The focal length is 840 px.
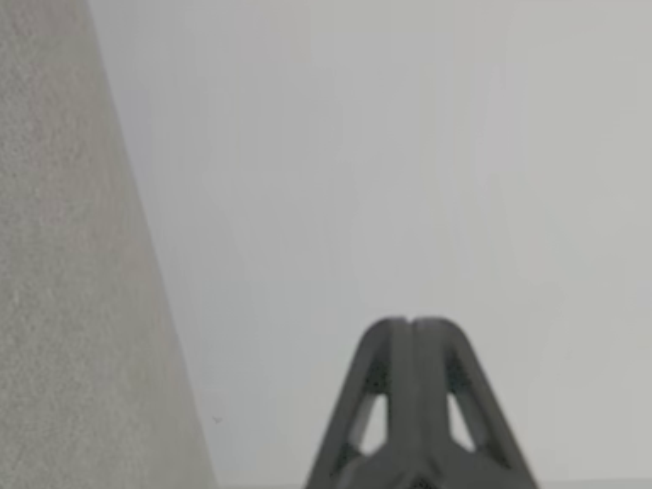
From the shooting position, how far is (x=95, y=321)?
37.5 cm

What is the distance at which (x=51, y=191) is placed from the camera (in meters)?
0.332

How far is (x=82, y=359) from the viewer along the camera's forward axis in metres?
0.356

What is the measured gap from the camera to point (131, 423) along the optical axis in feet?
1.370
